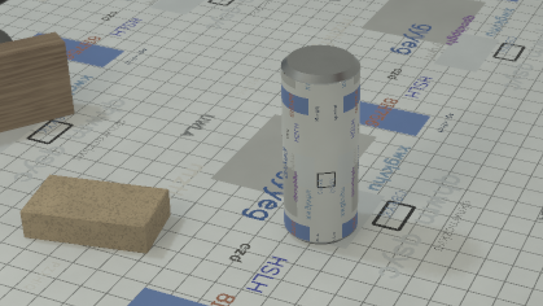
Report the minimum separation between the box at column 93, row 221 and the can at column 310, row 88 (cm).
8.4
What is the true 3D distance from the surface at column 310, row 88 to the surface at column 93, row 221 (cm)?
18.2
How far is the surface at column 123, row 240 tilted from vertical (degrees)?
0
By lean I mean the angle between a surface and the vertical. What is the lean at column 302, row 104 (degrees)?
0
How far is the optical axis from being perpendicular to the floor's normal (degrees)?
31
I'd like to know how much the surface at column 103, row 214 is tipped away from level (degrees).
2
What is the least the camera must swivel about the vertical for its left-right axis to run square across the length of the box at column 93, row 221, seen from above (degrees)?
74
